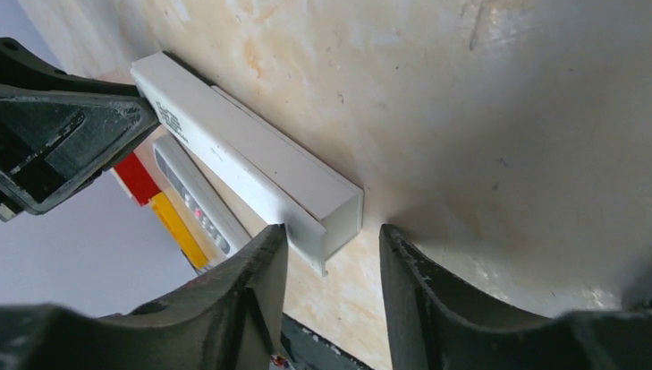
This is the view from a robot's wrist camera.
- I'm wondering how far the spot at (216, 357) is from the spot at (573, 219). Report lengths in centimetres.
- About 8 cm
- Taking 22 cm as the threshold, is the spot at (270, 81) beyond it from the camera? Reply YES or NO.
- NO
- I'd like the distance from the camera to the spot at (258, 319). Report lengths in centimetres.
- About 9 cm
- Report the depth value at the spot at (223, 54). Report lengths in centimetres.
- About 17 cm
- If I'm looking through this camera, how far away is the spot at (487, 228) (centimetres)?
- About 11 cm
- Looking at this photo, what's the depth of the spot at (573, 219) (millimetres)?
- About 85 mm
